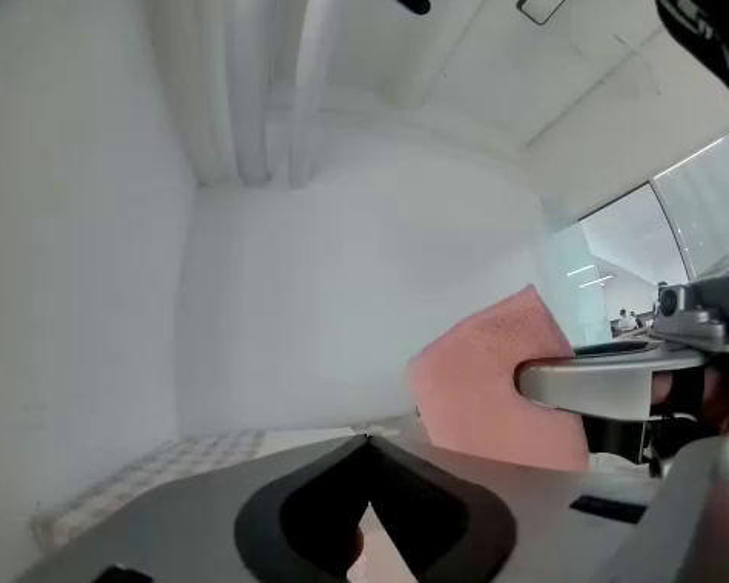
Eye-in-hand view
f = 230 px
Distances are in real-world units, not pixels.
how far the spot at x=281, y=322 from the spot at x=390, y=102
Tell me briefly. Straight line: 171.9 centimeters.
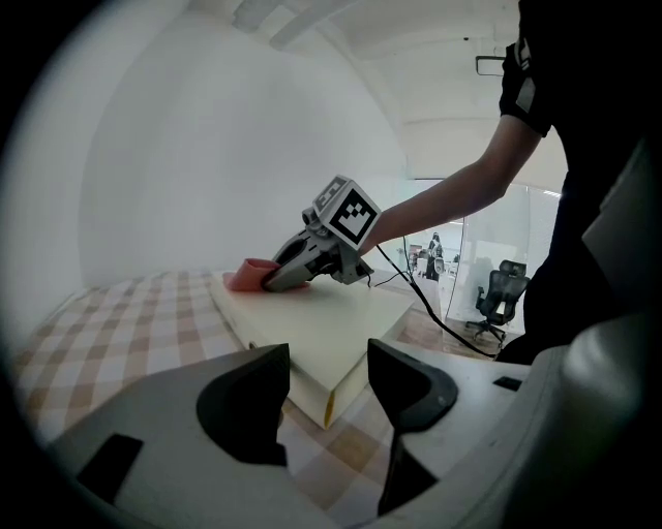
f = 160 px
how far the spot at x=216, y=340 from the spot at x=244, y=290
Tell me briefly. Straight line: 8.4 centimeters.
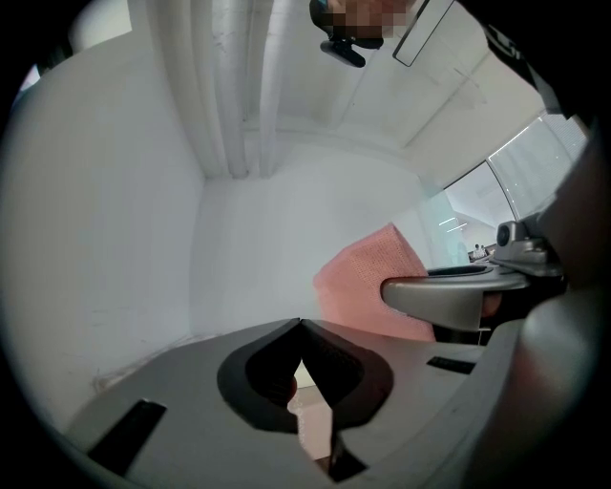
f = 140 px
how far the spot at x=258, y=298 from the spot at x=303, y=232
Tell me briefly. Straight line: 55.3 centimeters.
